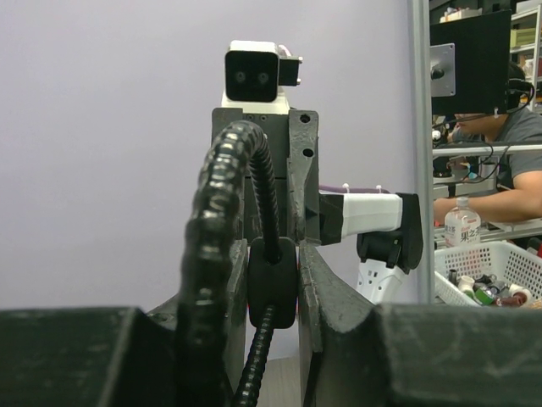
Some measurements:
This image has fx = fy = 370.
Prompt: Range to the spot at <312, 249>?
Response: 13.0 cm

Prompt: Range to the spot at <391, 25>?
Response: 70.2 cm

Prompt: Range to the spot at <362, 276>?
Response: 58.6 cm

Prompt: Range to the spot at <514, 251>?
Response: 95.7 cm

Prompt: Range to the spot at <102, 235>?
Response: 79.2 cm

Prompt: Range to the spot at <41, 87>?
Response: 71.0 cm

